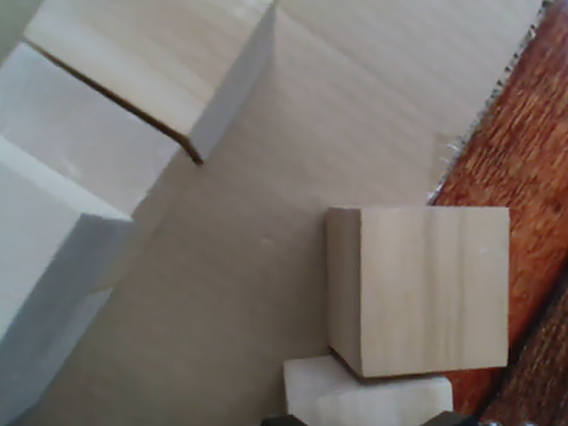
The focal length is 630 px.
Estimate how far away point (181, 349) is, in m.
0.27
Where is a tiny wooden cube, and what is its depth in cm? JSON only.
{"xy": [417, 258], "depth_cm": 22.6}
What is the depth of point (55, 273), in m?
0.16
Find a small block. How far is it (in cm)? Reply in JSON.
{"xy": [177, 55], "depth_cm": 21.0}
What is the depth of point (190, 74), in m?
0.21
